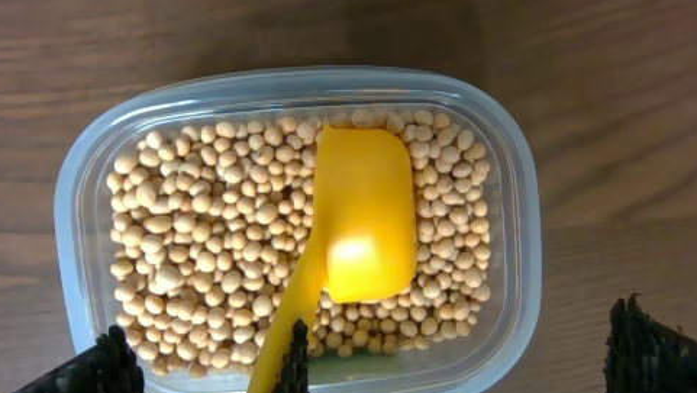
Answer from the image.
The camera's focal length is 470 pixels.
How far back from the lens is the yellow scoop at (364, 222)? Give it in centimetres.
15.3 cm.

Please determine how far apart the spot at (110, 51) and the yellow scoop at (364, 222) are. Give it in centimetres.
15.0 cm.

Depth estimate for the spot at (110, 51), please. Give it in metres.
0.216 m.

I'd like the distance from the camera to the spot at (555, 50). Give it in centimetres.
22.3 cm.

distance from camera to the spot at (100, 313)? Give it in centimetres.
16.2 cm.

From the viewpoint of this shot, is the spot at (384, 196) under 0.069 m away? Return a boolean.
False

